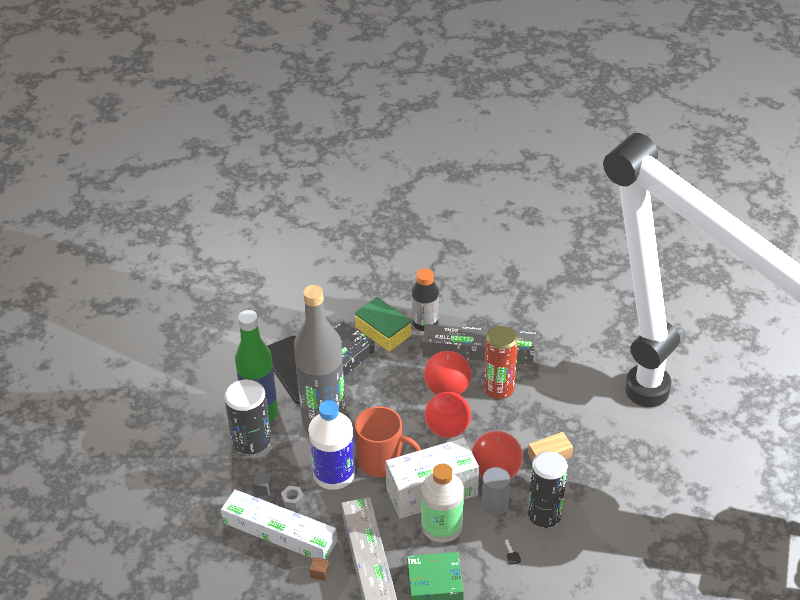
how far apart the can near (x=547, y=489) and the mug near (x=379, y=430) About 0.3 metres
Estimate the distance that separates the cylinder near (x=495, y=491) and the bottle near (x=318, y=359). About 0.3 metres
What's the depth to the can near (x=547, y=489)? About 2.0 metres
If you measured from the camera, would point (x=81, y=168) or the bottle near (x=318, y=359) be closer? The bottle near (x=318, y=359)
